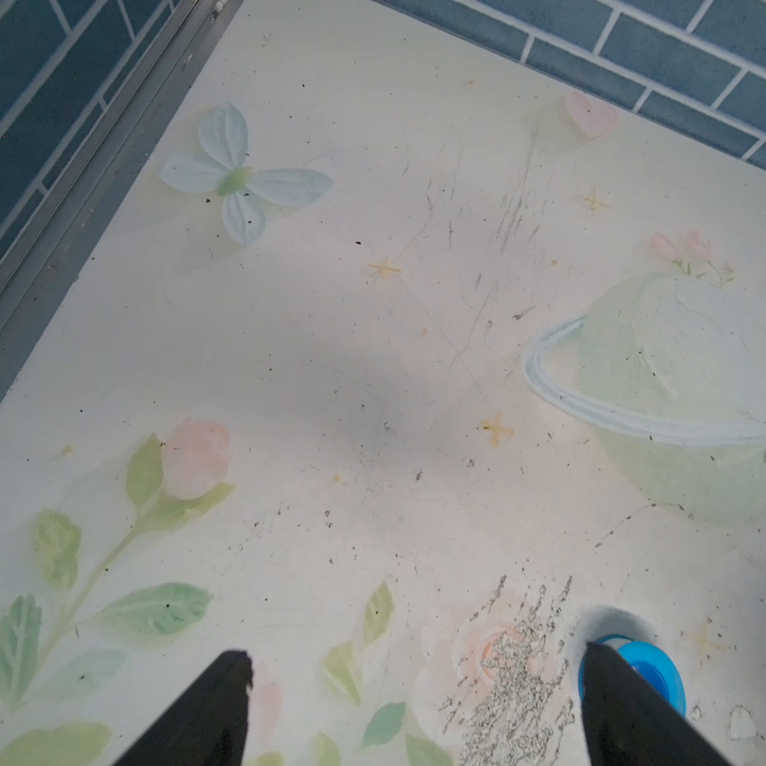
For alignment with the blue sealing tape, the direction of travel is right.
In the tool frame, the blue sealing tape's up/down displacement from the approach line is 15.0 centimeters down.
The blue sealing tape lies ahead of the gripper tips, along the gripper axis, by 9.7 centimeters.
